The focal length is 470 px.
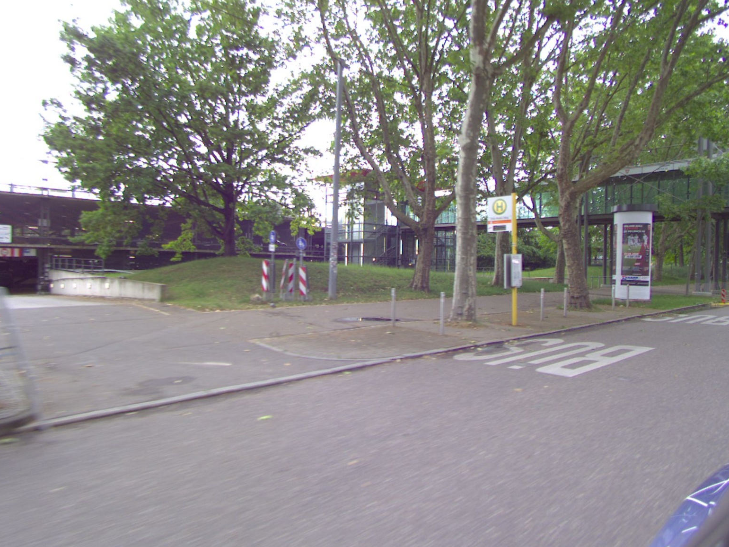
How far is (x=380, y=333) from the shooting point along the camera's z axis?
10.1 m

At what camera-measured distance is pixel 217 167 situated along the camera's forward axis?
18887 millimetres

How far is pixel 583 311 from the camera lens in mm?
16180

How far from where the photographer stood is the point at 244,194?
1087 inches

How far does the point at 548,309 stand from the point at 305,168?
1284 cm

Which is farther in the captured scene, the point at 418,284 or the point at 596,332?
the point at 418,284

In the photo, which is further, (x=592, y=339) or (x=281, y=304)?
(x=281, y=304)

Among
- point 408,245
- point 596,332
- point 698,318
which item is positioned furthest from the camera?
point 408,245

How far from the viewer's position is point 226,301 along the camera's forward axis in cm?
1474

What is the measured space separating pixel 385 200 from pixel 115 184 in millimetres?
13902

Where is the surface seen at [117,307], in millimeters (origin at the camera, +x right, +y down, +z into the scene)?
(-6918, 926, 12635)

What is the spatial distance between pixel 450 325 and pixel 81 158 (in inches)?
663

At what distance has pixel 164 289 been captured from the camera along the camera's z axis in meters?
14.9

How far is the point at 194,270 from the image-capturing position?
62.8ft

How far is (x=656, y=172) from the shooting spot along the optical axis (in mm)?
35279

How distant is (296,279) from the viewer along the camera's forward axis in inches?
782

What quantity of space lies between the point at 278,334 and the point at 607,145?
16.2 metres

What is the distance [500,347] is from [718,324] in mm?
8219

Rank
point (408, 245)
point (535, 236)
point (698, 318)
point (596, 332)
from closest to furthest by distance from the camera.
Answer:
point (596, 332)
point (698, 318)
point (408, 245)
point (535, 236)

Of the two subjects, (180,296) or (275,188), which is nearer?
(180,296)

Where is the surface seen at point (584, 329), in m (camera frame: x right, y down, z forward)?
(5.65, 1.39, 12.71)

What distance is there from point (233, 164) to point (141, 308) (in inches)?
370

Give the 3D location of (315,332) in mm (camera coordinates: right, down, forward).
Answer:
(-1060, 1229, 10053)
